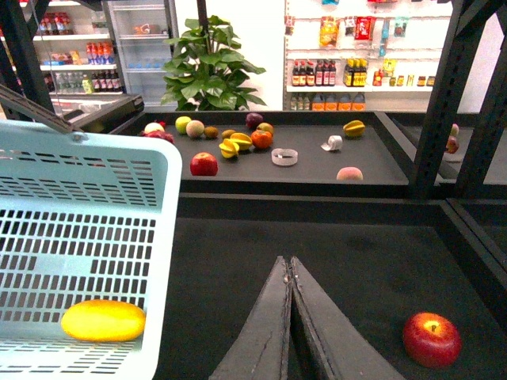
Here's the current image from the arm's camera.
To line the hand up with the mango at [102, 321], how far left or right, and how far up or down? Answer in a sentence. -> Lining up the fingers on the mango at [102, 321] means moving them 217 mm to the left and 299 mm down.
